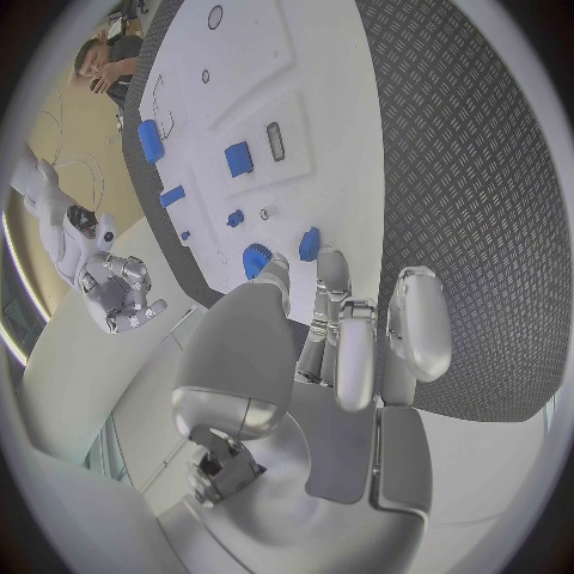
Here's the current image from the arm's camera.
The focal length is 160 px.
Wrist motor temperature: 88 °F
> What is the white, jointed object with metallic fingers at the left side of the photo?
A robotic arm and hand
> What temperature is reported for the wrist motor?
The wrist motor temperature is reported as 88 °F.
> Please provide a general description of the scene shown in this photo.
A silvery robotic hand reaches over a pale board with recessed shapes, on which several blue pieces are placed. A second robotic hand is visible to the left, and a person appears in the background near the upper left corner. The board is bordered by a dark, textured surface.
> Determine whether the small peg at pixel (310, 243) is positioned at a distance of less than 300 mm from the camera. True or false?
true
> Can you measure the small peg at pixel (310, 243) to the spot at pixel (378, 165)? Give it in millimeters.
About 71 mm, straight-line.
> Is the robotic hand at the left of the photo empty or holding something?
It appears empty
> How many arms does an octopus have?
Eight arms
